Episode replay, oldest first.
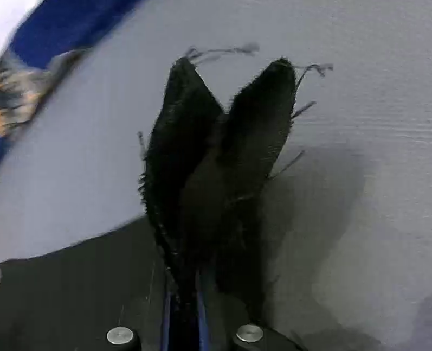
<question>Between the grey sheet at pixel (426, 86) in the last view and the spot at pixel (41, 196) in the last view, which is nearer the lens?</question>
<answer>The grey sheet at pixel (426, 86) in the last view</answer>
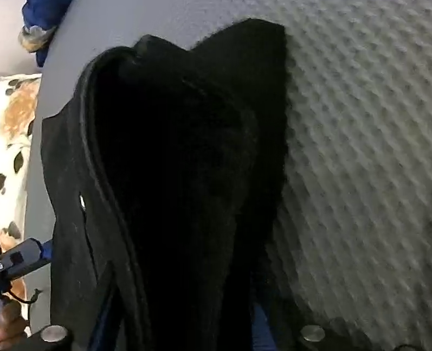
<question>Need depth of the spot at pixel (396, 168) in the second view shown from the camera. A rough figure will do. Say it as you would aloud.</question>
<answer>Eight centimetres</answer>
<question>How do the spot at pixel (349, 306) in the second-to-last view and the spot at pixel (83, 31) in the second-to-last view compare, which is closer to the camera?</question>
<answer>The spot at pixel (349, 306) in the second-to-last view</answer>
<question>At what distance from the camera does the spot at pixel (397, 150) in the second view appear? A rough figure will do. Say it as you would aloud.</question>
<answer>Eight centimetres</answer>
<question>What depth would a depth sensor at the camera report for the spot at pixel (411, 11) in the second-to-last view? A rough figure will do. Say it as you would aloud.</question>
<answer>Seventeen centimetres</answer>
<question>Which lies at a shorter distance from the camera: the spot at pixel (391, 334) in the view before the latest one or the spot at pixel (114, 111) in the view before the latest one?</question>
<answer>The spot at pixel (391, 334) in the view before the latest one</answer>
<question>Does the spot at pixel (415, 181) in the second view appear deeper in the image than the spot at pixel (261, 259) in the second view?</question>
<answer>No</answer>
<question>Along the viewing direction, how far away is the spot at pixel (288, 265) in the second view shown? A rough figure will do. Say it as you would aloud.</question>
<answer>Eleven centimetres</answer>
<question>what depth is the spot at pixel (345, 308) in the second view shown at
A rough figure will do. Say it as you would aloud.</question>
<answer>Nine centimetres</answer>
